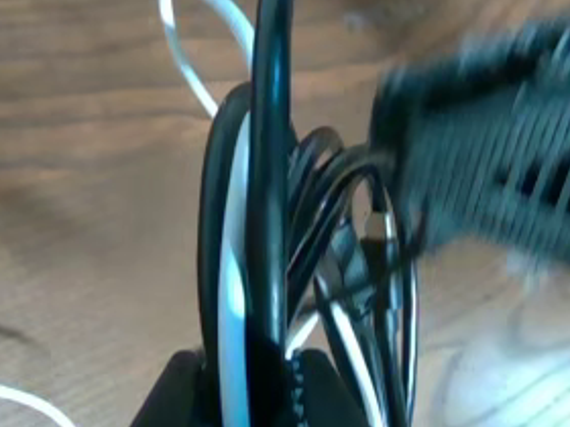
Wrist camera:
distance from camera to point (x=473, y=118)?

Approximately 11.0 centimetres

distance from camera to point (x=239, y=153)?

Approximately 8.8 centimetres

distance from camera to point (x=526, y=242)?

Approximately 12.2 centimetres

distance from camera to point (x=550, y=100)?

Approximately 10.7 centimetres

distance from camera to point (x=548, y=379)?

Approximately 50.4 centimetres

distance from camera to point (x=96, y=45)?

Approximately 31.1 centimetres

